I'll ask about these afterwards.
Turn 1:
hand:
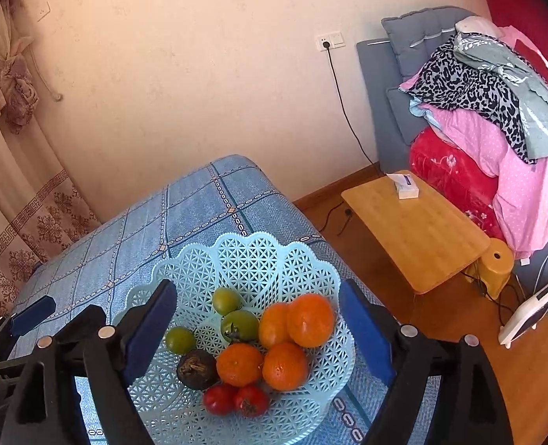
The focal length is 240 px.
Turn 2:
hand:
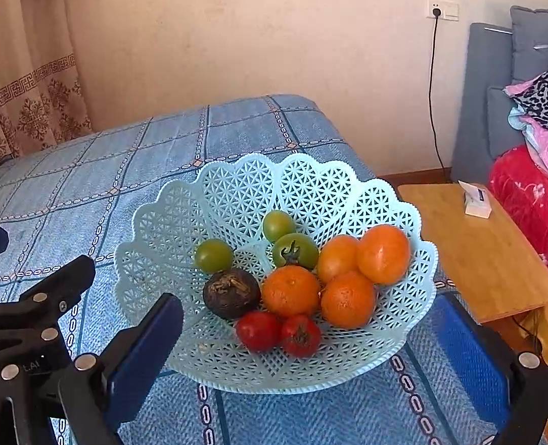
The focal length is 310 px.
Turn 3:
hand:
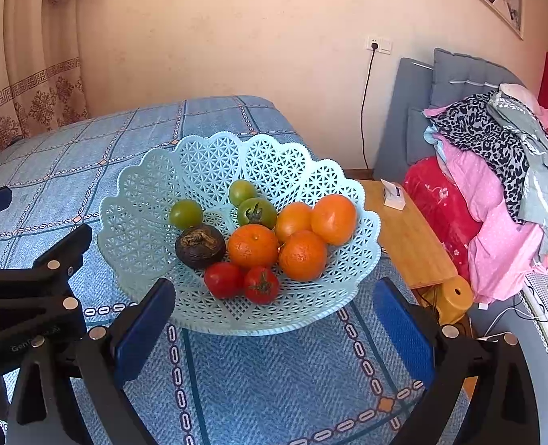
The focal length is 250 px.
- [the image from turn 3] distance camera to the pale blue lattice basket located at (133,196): 18.5 centimetres
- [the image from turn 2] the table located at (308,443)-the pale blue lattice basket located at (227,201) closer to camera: The table
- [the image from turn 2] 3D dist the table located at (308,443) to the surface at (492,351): 12.5 centimetres
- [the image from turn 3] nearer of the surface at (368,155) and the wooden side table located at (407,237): The wooden side table located at (407,237)
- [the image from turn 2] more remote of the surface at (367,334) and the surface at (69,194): The surface at (69,194)
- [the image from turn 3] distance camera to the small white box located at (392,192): 97.7 centimetres
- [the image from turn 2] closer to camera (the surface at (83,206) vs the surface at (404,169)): The surface at (83,206)
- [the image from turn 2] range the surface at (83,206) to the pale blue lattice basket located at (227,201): 23.8 centimetres
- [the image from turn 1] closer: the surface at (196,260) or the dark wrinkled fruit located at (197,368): The dark wrinkled fruit located at (197,368)
